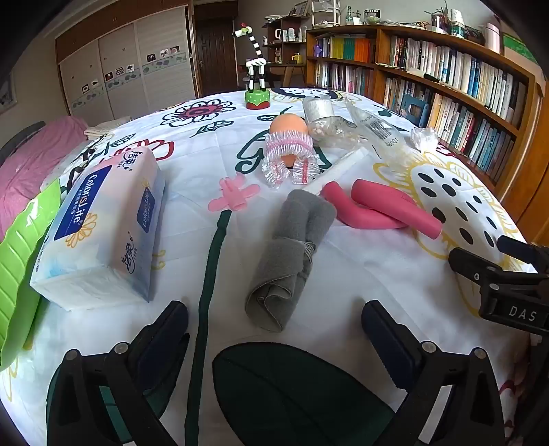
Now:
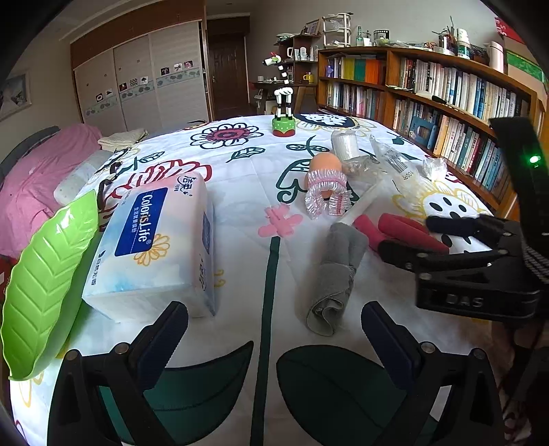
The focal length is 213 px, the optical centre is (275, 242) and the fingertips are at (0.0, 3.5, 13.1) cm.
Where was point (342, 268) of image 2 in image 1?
[294, 244]
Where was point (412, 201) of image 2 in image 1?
[397, 171]
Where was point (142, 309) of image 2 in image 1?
[80, 295]
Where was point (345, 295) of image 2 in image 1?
[297, 280]
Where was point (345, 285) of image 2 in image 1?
[296, 266]
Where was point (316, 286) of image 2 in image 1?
[259, 268]
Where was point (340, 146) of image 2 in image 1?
[311, 111]
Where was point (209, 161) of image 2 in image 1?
[173, 138]
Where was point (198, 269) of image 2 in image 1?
[123, 249]
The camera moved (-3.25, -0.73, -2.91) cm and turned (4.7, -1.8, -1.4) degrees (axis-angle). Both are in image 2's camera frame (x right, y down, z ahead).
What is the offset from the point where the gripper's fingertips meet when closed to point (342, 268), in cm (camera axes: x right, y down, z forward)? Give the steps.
Match in image 1: (294, 244)
Lens distortion: small
Without the rotation = (294, 244) rotated by (-4.7, 1.8, 1.4) degrees = (301, 262)
Shift in x = 301 - 342 = -41 px
Pixels from centre = 301 - 275 = 26 px
Depth = (focal length · move right - pixels from centre · move ahead) / shift = (213 · (-3.25) - 26 · (-2.91)) / (-41) = (-692.25 - (-75.66)) / (-41) = -616.59 / (-41) = 15.0 cm
Right of the camera ≈ 4.9 cm
Down from the camera ≈ 1.9 cm
From the fingertips = (right, down, depth) - fingertips = (4.9, 1.9, 15.0) - (0.0, 3.5, 13.1) = (4.9, -1.6, 1.9) cm
Is that point where the fingertips would close? no
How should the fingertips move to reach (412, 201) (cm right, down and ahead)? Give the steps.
Match in image 1: (397, 171)
Lens distortion: too large to triangulate
Depth by eye ≈ 23.1 cm
Right of the camera ≈ 17.7 cm
Down from the camera ≈ -5.2 cm
From the fingertips = (right, down, depth) - fingertips = (17.7, -5.2, 23.1) - (0.0, 3.5, 13.1) = (17.7, -8.7, 10.0) cm
Is that point where the fingertips would close? no
